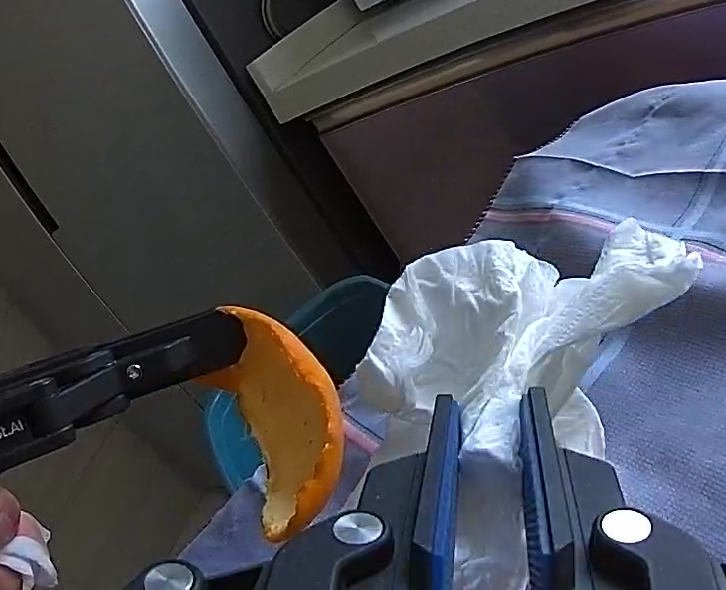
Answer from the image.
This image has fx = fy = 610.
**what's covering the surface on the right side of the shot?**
a grey-purple checked cloth

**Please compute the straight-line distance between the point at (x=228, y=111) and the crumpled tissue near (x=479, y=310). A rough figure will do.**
0.63 m.

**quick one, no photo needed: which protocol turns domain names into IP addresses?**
DNS

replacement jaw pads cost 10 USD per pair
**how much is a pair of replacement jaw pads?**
10 USD

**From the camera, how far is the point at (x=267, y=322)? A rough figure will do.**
0.20 m.

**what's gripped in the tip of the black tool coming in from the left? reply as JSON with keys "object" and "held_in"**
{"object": "orange peel", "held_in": "black gripper tool"}

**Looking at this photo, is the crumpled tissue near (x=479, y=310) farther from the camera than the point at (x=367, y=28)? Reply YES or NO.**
NO.

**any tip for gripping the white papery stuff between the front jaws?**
grip lightly, it tears easily

